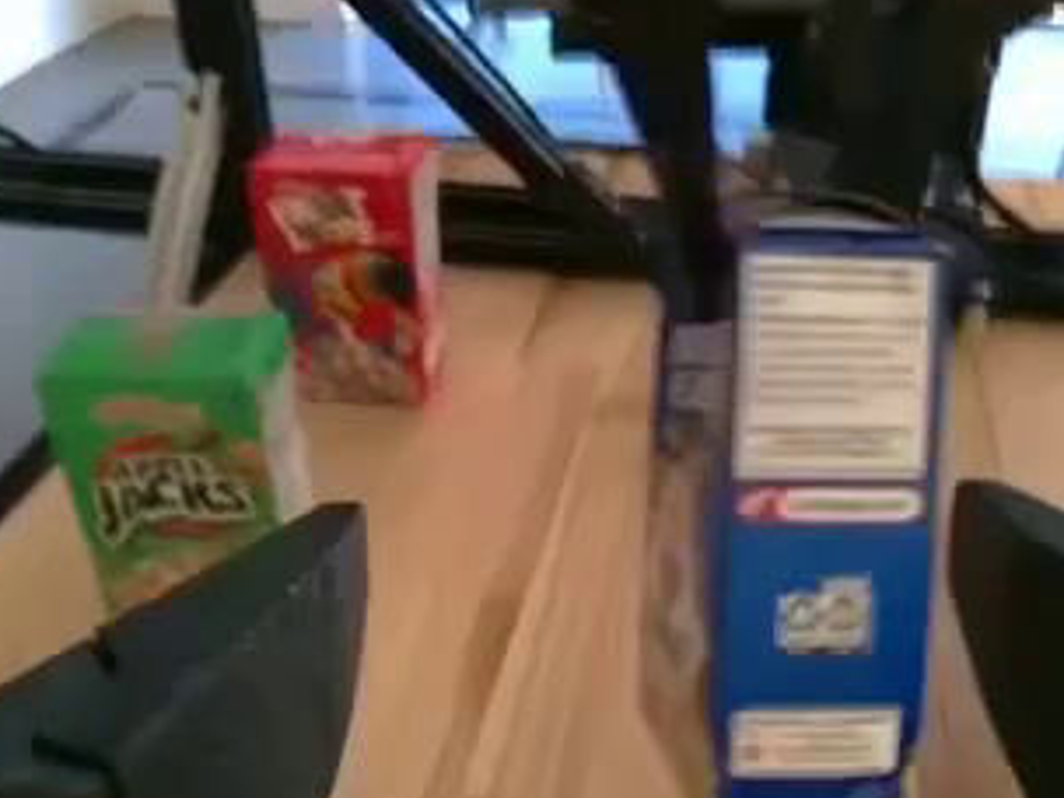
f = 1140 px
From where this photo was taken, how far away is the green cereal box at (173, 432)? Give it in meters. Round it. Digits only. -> 0.37
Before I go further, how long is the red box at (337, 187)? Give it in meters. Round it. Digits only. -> 0.13
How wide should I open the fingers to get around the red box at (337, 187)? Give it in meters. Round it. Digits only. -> 0.08
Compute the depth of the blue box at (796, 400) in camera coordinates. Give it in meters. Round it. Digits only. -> 0.21
